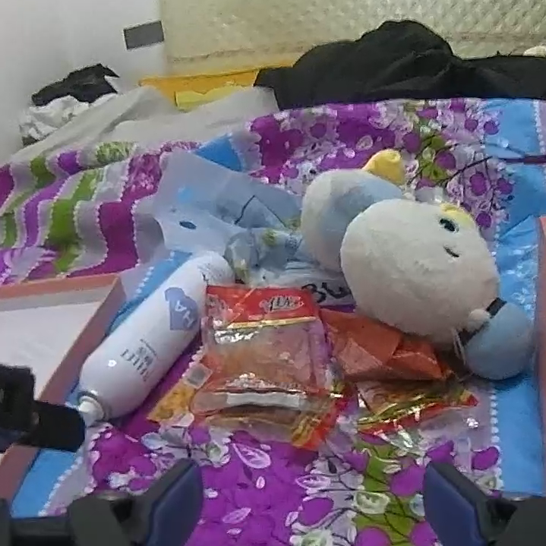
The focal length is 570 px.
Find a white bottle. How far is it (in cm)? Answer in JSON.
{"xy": [128, 364], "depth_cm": 43.6}
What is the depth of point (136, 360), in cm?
44.2
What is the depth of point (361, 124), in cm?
67.3
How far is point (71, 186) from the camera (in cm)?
83.3
